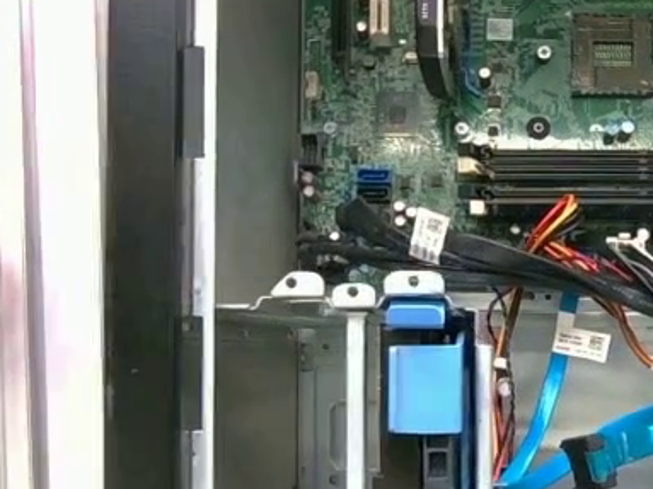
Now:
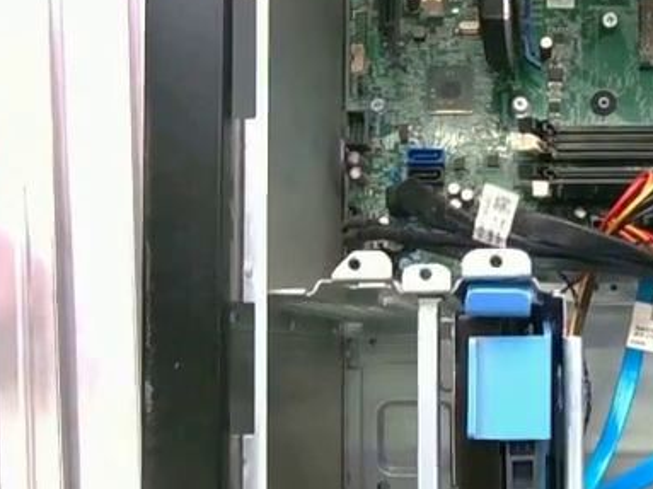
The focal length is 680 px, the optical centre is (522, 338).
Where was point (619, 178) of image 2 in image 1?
[551, 197]
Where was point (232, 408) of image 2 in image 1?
[183, 407]
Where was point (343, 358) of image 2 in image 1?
[297, 361]
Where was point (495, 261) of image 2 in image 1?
[412, 281]
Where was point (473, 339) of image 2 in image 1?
[393, 348]
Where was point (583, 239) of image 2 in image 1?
[508, 256]
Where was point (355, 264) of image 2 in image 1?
[292, 283]
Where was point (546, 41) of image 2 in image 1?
[484, 72]
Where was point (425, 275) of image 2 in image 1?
[352, 292]
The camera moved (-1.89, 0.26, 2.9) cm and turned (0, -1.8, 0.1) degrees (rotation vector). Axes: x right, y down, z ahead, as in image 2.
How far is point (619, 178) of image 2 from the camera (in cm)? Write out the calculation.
Same point in image 1: (551, 197)
Lens distortion: small
Corrected for the turn = (551, 197) rotated by (0, 1.8, -0.1) degrees = (572, 197)
Disparity in x = 572 − 619 = -47 px
Pixels from centre = 572 − 522 = 50 px
Depth = (focal length × move right − pixels from centre × move ahead) ÷ disparity = (680 × (-1.89) − 50 × 2.9) ÷ (-47) = (-1285.2 − 145) ÷ (-47) = -1430.2 ÷ (-47) = 30.4 cm
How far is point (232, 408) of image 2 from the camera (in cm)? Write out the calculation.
Same point in image 1: (183, 407)
Lens distortion: small
Corrected for the turn = (183, 407) rotated by (0, 1.8, -0.1) degrees = (209, 407)
Disparity in x = 209 − 232 = -23 px
Pixels from centre = 209 − 522 = -313 px
Depth = (focal length × move right − pixels from centre × move ahead) ÷ disparity = (680 × (-1.89) − (-313) × 2.9) ÷ (-23) = (-1285.2 − (-907.7)) ÷ (-23) = -377.5 ÷ (-23) = 16.4 cm
